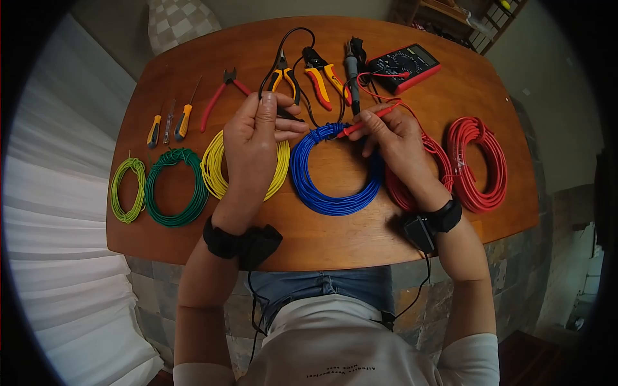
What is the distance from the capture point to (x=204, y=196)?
287 mm

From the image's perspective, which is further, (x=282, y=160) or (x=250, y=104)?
(x=282, y=160)

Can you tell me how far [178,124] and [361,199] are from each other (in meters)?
0.345

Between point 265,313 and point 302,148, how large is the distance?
407mm

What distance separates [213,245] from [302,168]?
0.161 metres

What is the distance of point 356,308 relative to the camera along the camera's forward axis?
0.350 metres

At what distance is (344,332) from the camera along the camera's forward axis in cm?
26.5

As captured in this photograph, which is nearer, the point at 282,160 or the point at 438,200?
the point at 438,200

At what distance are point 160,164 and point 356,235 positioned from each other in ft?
1.172

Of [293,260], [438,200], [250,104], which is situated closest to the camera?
[250,104]

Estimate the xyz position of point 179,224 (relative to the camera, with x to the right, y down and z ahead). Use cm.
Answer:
(-21.3, 4.1, 27.8)

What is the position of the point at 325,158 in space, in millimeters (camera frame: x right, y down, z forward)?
(27, -62, 298)

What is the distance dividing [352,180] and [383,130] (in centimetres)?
9.4

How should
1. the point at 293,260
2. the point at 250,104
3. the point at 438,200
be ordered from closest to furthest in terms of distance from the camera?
the point at 250,104, the point at 438,200, the point at 293,260

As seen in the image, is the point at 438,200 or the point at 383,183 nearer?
the point at 438,200

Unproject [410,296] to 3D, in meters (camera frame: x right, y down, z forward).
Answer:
(0.595, 0.567, 0.946)

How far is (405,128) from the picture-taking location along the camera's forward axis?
0.678 feet

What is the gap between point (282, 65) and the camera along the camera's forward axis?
1.029ft

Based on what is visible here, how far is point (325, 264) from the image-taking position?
0.275 m

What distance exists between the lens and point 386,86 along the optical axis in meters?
0.308

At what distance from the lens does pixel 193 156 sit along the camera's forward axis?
286 millimetres

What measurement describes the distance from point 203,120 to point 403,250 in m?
0.408

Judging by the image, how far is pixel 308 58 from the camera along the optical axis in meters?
0.319
